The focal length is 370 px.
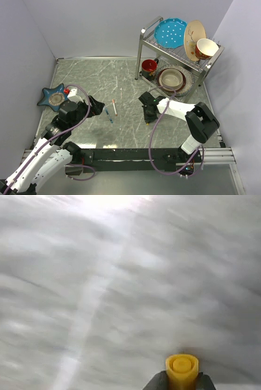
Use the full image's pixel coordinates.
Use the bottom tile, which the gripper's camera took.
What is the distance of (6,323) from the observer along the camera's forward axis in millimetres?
157

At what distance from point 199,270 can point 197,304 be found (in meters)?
0.014

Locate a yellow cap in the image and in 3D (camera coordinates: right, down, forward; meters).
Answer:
(182, 367), at (0.020, 0.030, 0.142)

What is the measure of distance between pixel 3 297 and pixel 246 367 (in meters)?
0.098

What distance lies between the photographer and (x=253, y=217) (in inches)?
4.39

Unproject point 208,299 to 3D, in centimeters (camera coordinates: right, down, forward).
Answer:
(2.8, 0.3, 13.0)

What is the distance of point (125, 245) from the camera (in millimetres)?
127

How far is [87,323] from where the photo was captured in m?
0.148

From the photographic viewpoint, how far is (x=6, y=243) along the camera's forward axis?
0.138 metres

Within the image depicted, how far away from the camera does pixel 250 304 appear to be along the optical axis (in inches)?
4.99

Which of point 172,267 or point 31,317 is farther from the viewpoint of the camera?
point 31,317

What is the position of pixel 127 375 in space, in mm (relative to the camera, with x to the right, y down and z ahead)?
(-1, 36, 158)

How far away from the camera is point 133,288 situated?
13.5cm

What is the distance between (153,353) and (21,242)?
0.206ft

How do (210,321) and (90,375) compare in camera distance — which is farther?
(90,375)

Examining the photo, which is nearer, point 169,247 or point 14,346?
point 169,247

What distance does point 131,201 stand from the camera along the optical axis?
4.68 inches

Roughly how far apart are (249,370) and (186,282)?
0.047 m
